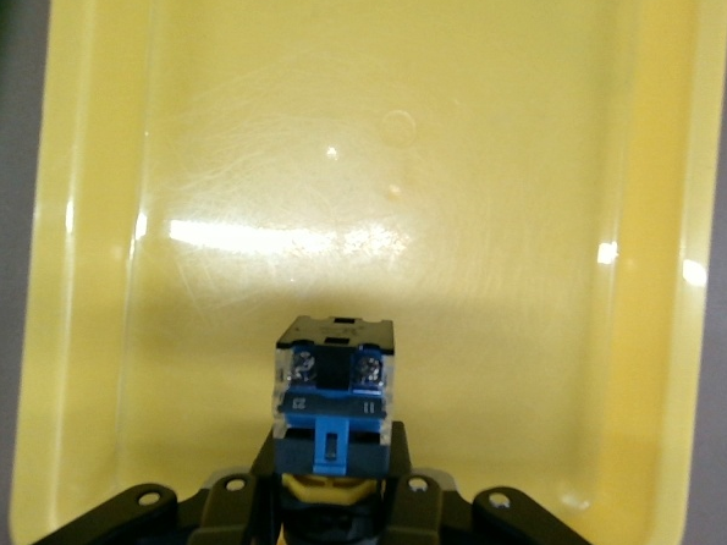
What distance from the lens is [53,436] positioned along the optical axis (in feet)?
0.563

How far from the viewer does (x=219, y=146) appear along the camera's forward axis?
20.2 centimetres

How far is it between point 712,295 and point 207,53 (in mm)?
262

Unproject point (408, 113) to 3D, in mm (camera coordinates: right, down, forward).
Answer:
(20, -71, 211)

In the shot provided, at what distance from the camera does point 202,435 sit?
0.200 metres

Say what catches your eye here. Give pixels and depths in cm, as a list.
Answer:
- yellow-orange button [335,401]: 11.9 cm

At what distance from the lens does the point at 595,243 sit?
220 mm

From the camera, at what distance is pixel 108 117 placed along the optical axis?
18.3 centimetres

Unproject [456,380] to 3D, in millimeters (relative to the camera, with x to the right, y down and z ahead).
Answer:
(42, 49, 213)

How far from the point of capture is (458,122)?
0.213m

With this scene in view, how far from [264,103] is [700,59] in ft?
0.617

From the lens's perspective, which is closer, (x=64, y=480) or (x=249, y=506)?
(x=249, y=506)

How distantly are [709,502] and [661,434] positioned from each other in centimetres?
6.5

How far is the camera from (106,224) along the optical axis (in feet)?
0.607

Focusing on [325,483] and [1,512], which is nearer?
[325,483]

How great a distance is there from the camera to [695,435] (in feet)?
0.742

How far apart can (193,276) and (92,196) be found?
0.048 m

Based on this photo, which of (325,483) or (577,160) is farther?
(577,160)
